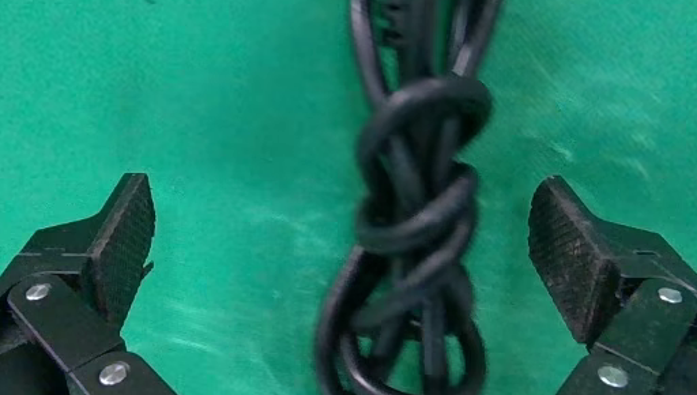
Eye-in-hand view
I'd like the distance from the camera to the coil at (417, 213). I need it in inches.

Looks like 5.1 inches.

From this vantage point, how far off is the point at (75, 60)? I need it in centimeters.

Its depth is about 16.6 centimeters.

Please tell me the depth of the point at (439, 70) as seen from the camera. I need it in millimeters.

Around 136 millimeters.

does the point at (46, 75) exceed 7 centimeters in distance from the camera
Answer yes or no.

yes

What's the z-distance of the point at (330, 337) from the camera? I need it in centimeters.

Its depth is about 14.3 centimeters.

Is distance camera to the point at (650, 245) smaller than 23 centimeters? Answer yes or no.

yes

